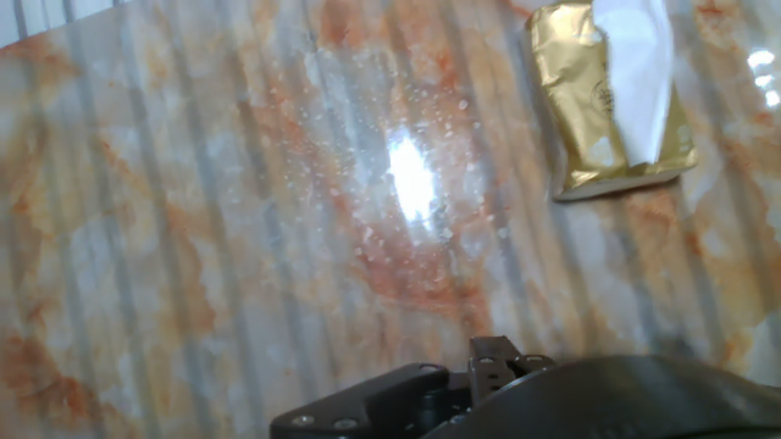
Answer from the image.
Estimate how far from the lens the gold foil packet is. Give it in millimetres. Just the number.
391

